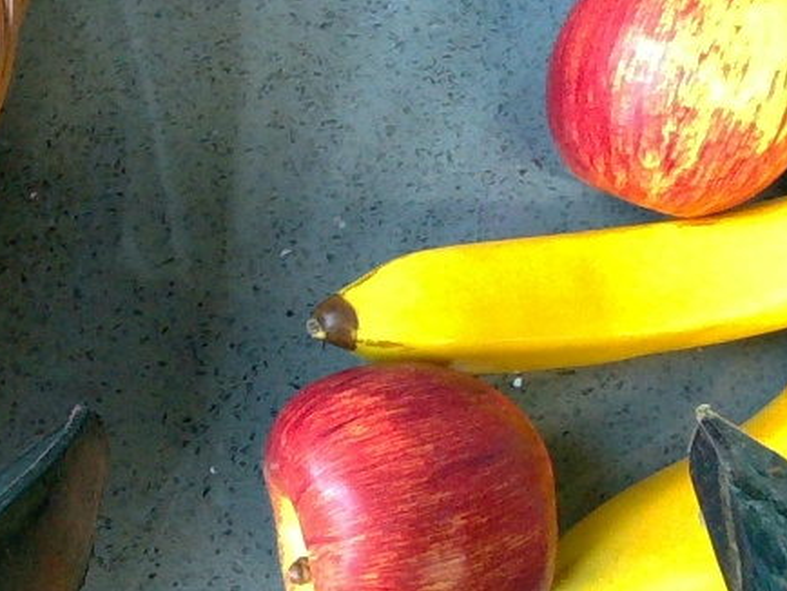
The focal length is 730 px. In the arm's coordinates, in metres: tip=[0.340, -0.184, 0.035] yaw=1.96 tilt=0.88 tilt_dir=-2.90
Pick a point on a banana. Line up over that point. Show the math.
Banana: at (548, 301)
Where the gripper would land: (319, 469)
Offset right in the picture ≈ 0.067 m
Offset up in the picture ≈ 0.049 m
Picture right, in the arm's axes = (cos(yaw), sin(yaw)) = (cos(1.96), sin(1.96)) = (-0.379, 0.925)
Picture up, in the arm's axes = (-sin(yaw), cos(yaw)) = (-0.925, -0.379)
Move = offset right * picture right + offset up * picture up = 0.067 * (-0.379, 0.925) + 0.049 * (-0.925, -0.379) = (-0.071, 0.043) m
Goal = tip + move = (0.340, -0.184) + (-0.071, 0.043) = (0.269, -0.141) m
Length of the move = sqrt((-0.071)^2 + 0.043^2) = 0.083 m
Lined up already (within 0.02 m)? 0.083 >= 0.02, so no
